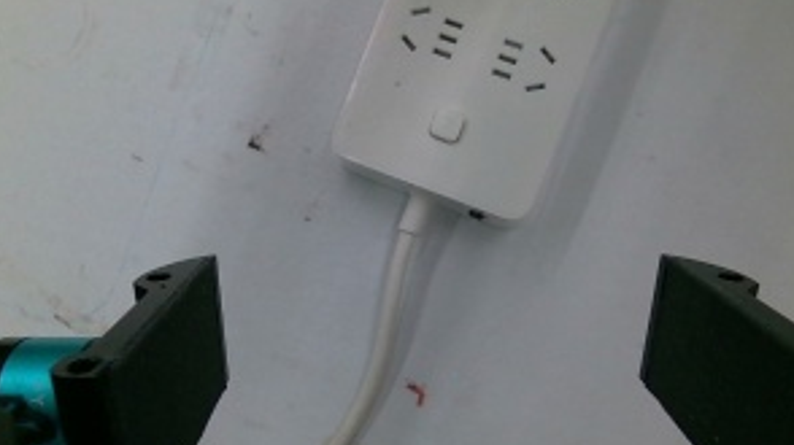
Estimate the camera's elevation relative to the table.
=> It's 10.4 inches up.
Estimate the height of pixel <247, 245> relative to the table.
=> Its height is 0.0 inches.
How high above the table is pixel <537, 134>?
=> It's 1.1 inches up.
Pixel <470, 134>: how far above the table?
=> Its height is 1.1 inches.
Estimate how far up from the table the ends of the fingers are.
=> The drop is 5.9 inches.
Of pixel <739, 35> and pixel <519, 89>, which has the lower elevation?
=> It's pixel <739, 35>.
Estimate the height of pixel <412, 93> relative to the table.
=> It's 1.1 inches up.
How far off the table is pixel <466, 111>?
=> Its height is 1.1 inches.
